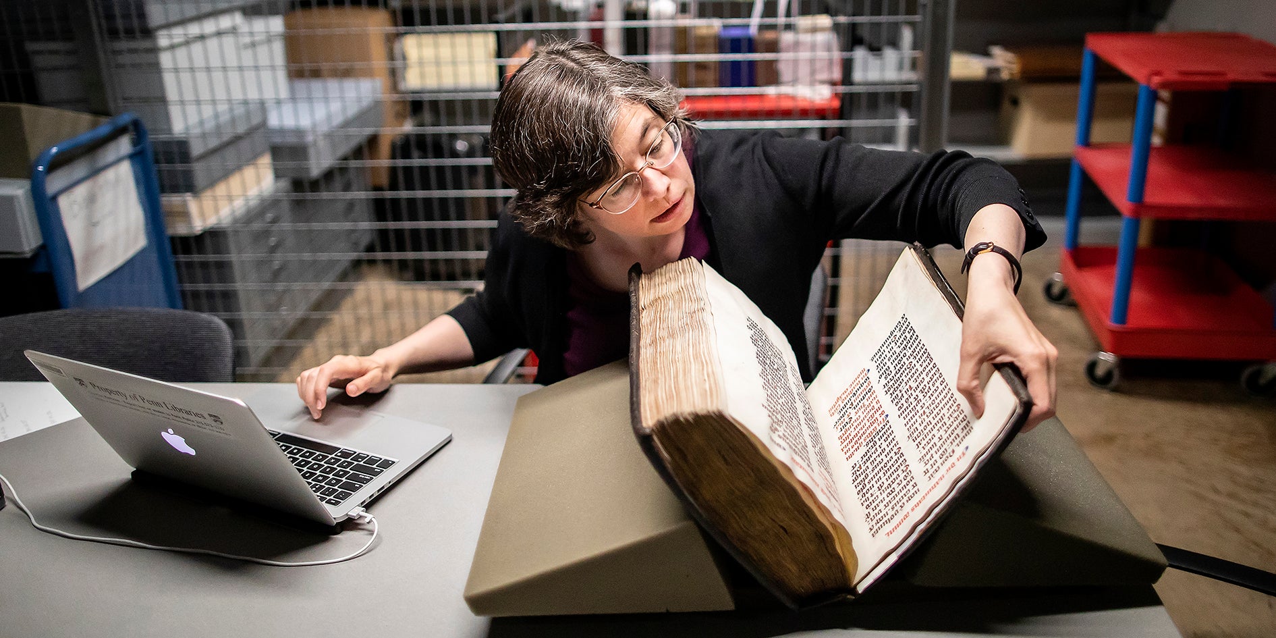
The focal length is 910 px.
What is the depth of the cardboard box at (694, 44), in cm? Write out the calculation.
Edge pixels: (704, 20), (703, 87)
True size ≈ 17.3 cm
Size in pixels = √((704 − 703)² + (87 − 20)²) = 67 px
Depth = focal length × true size / size in pixels = 910 × 17.3 / 67 = 235.0 cm
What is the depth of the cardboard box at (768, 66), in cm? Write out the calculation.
Edge pixels: (766, 30), (766, 85)
True size ≈ 14.3 cm
Size in pixels = 85 − 30 = 55 px
Depth = focal length × true size / size in pixels = 910 × 14.3 / 55 = 236.6 cm
